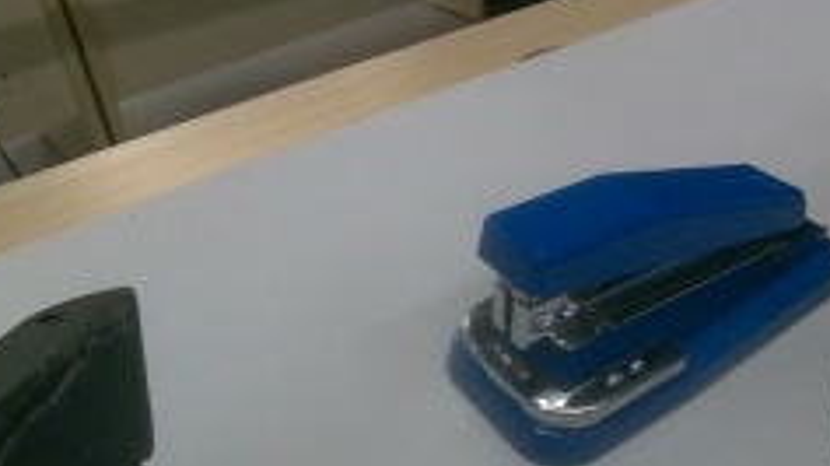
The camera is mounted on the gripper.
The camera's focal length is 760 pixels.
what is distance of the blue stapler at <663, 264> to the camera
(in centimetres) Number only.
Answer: 20.5
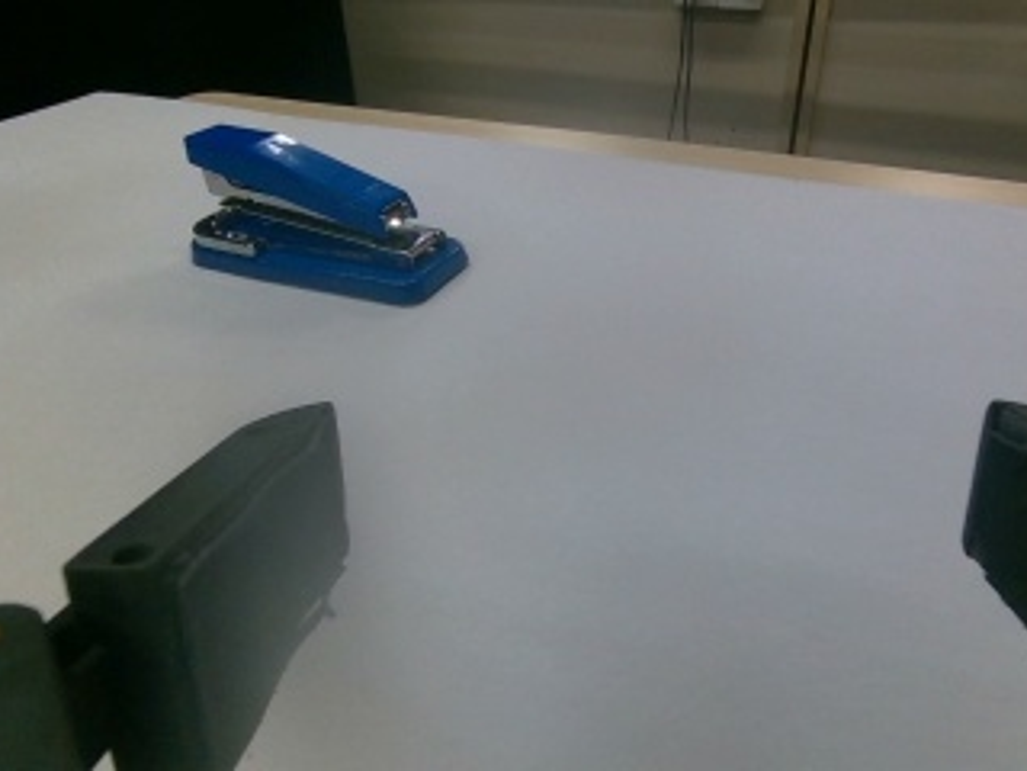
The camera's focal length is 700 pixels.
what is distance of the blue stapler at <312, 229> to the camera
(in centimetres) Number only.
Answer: 31.1
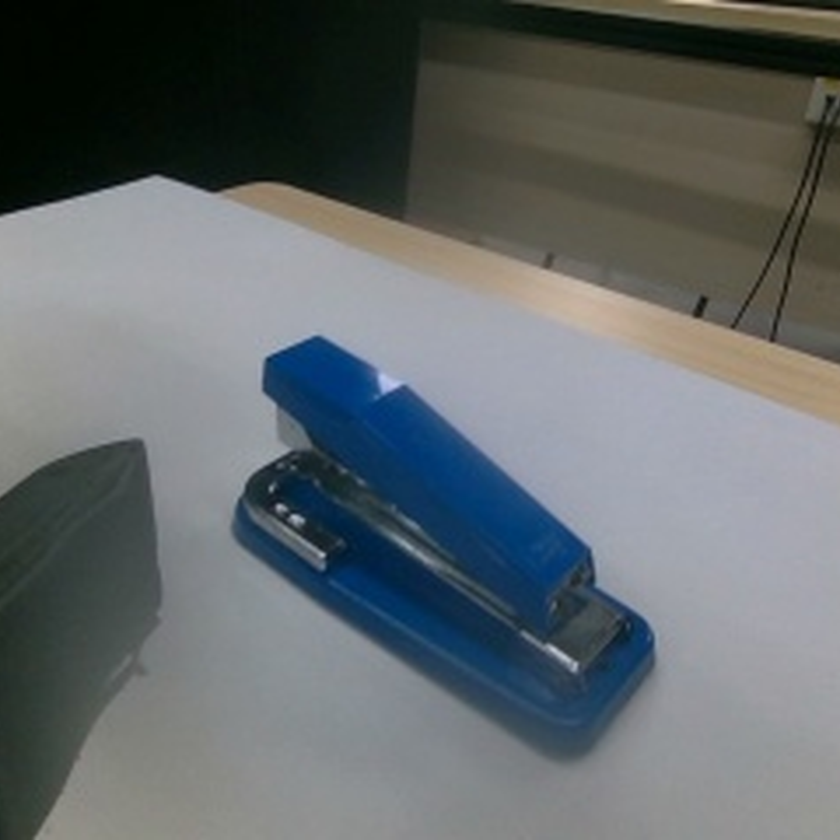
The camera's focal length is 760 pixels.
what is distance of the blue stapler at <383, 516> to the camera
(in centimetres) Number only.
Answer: 22.2
